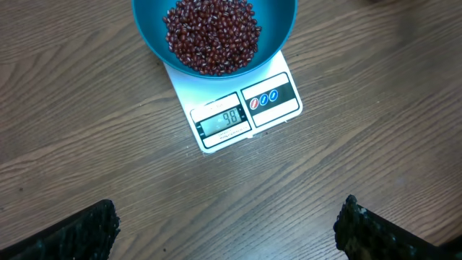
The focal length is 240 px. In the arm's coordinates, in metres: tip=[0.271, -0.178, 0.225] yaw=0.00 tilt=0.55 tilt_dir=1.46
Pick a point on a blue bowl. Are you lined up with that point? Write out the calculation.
Blue bowl: at (275, 11)
Spot straight below the gripper: (219, 169)
Gap right in the picture ≈ 0.064 m
Gap up in the picture ≈ 0.195 m
Picture right, in the arm's axes = (cos(yaw), sin(yaw)) = (cos(0.00), sin(0.00)) = (1.000, 0.000)
Picture up, in the arm's axes = (-sin(yaw), cos(yaw)) = (0.000, 1.000)
Move = gap right × picture right + gap up × picture up = 0.064 × (1.000, 0.000) + 0.195 × (0.000, 1.000) = (0.064, 0.195) m
New position = tip + move = (0.271, -0.178) + (0.064, 0.195) = (0.335, 0.017) m
Distance to move = √(0.064² + 0.195²) = 0.205 m
Lined up (within 0.02 m)? 0.205 ≥ 0.02, so no
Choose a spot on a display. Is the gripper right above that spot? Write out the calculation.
Display: at (221, 121)
Spot straight below the gripper: (219, 169)
Gap right in the picture ≈ 0.002 m
Gap up in the picture ≈ 0.065 m
Picture right, in the arm's axes = (cos(yaw), sin(yaw)) = (cos(0.00), sin(0.00)) = (1.000, 0.000)
Picture up, in the arm's axes = (-sin(yaw), cos(yaw)) = (0.000, 1.000)
Move = gap right × picture right + gap up × picture up = 0.002 × (1.000, 0.000) + 0.065 × (0.000, 1.000) = (0.002, 0.065) m
New position = tip + move = (0.271, -0.178) + (0.002, 0.065) = (0.273, -0.113) m
Distance to move = √(0.002² + 0.065²) = 0.065 m
Lined up (within 0.02 m)? 0.065 ≥ 0.02, so no
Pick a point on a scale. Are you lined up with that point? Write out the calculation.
Scale: at (234, 107)
Spot straight below the gripper: (219, 169)
Gap right in the picture ≈ 0.019 m
Gap up in the picture ≈ 0.084 m
Picture right, in the arm's axes = (cos(yaw), sin(yaw)) = (cos(0.00), sin(0.00)) = (1.000, 0.000)
Picture up, in the arm's axes = (-sin(yaw), cos(yaw)) = (0.000, 1.000)
Move = gap right × picture right + gap up × picture up = 0.019 × (1.000, 0.000) + 0.084 × (0.000, 1.000) = (0.019, 0.084) m
New position = tip + move = (0.271, -0.178) + (0.019, 0.084) = (0.290, -0.094) m
Distance to move = √(0.019² + 0.084²) = 0.086 m
Lined up (within 0.02 m)? 0.086 ≥ 0.02, so no
